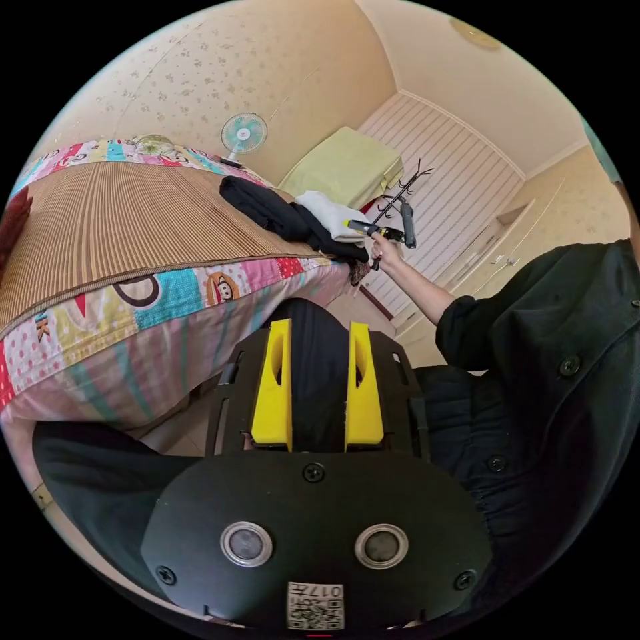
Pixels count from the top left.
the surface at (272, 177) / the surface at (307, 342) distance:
229 centimeters.
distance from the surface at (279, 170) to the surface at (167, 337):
239 centimeters.
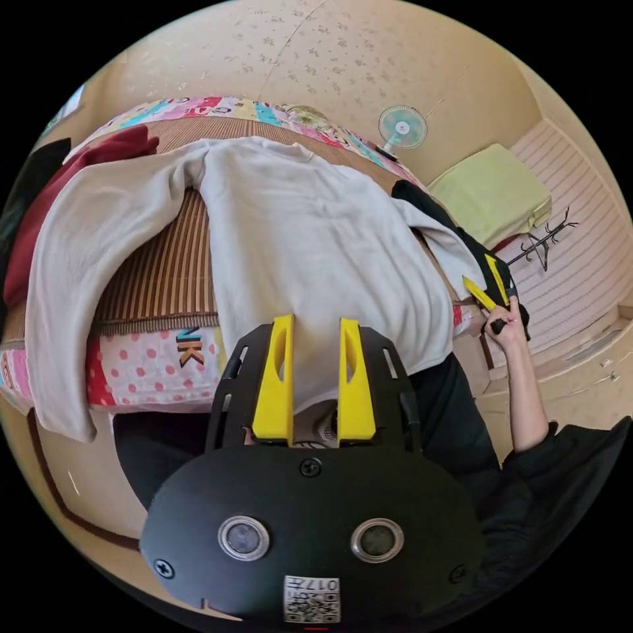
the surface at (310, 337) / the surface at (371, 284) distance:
13 centimeters.
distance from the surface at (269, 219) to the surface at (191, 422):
29 centimeters.
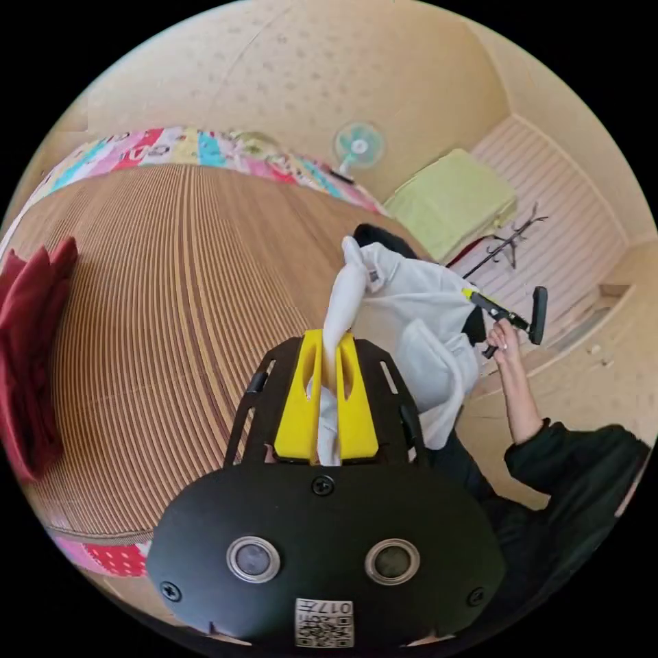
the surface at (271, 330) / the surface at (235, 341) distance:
6 centimeters.
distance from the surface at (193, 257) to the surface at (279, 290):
17 centimeters.
